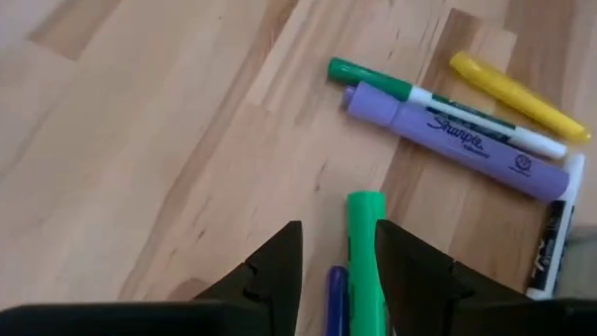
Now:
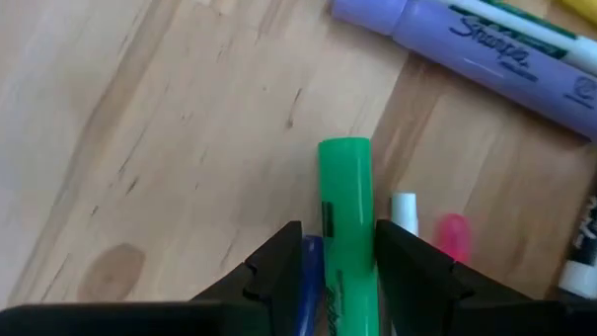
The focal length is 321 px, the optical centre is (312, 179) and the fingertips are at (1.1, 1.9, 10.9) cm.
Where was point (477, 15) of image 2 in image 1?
[445, 113]
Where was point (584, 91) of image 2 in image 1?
[522, 164]
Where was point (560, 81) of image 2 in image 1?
[505, 158]
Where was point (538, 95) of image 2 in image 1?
[491, 167]
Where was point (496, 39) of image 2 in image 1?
[459, 130]
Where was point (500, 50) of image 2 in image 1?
[463, 138]
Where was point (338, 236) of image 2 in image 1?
[354, 261]
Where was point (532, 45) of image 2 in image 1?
[484, 134]
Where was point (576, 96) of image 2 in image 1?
[517, 168]
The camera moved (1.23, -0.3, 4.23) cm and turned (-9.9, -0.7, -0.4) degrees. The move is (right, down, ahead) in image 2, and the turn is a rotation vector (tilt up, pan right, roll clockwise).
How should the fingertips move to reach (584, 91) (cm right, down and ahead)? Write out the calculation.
Same point in image 1: (522, 164)
Lens distortion: small
Corrected for the turn = (522, 164) rotated by (9.9, 0.7, 0.4) degrees = (533, 109)
Shift in x = 533 − 584 = -51 px
Pixels from centre = 533 − 312 = 221 px
Depth = (focal length × move right − pixels from centre × move ahead) ÷ shift = (321 × 1.23 − 221 × 4.23) ÷ (-51) = (394.83 − 934.83) ÷ (-51) = -540 ÷ (-51) = 10.6 cm
Right of the camera = (x − centre x) × depth ÷ focal length = (584 − 312) × 10.6 ÷ 321 = 9.0 cm
Down from the camera = (y − centre y) × depth ÷ focal length = (91 − 179) × 10.6 ÷ 321 = -2.9 cm
From the fingertips = (right, down, depth) − fingertips = (9.0, -2.9, 10.6) − (1.1, 1.9, 10.9) = (7.9, -4.8, -0.3) cm
If I closed now, would that point be between the fingertips? no
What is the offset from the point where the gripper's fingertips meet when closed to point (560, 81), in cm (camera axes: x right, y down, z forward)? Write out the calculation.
Same point in image 1: (505, 158)
Lens distortion: small
Corrected for the turn = (505, 158) rotated by (9.9, 0.7, 0.4) degrees = (516, 102)
Shift in x = 516 − 560 = -44 px
Pixels from centre = 516 − 312 = 204 px
Depth = (focal length × move right − pixels from centre × move ahead) ÷ shift = (321 × 1.23 − 204 × 4.23) ÷ (-44) = (394.83 − 862.92) ÷ (-44) = -468.09 ÷ (-44) = 10.6 cm
Right of the camera = (x − centre x) × depth ÷ focal length = (560 − 312) × 10.6 ÷ 321 = 8.2 cm
Down from the camera = (y − centre y) × depth ÷ focal length = (81 − 179) × 10.6 ÷ 321 = -3.2 cm
From the fingertips = (right, down, depth) − fingertips = (8.2, -3.2, 10.6) − (1.1, 1.9, 10.9) = (7.1, -5.1, -0.3) cm
If I closed now, would that point be between the fingertips? no
